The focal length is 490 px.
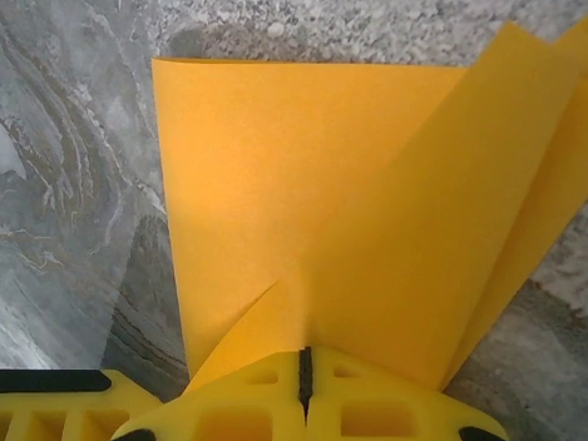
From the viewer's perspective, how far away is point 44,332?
18.3 cm

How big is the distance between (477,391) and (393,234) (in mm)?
28

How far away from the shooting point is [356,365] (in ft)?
0.273

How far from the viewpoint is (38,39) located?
126 millimetres

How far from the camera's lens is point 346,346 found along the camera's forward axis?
0.288 ft

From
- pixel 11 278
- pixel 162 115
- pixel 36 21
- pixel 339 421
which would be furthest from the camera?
pixel 11 278

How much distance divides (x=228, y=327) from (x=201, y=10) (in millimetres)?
65

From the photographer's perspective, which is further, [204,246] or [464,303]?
[204,246]

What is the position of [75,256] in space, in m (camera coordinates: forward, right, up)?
(0.149, -0.066, -0.011)

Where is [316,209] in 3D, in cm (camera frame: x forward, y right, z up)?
(8.3, 0.4, 0.2)

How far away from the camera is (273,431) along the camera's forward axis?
0.214 ft

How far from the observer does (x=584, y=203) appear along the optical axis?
5.9cm

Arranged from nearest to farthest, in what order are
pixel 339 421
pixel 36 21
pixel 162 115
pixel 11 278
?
pixel 339 421, pixel 162 115, pixel 36 21, pixel 11 278

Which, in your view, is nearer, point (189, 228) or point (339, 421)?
point (339, 421)

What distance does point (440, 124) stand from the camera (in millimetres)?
65

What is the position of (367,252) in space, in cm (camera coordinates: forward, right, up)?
(7.9, 1.2, -0.5)

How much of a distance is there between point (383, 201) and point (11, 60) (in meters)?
0.123

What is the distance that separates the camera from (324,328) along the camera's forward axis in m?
0.090

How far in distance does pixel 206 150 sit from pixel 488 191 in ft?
0.175

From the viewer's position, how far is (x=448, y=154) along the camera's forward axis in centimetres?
6.6

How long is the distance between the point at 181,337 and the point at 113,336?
0.035 m

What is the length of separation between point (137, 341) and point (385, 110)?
0.339 ft
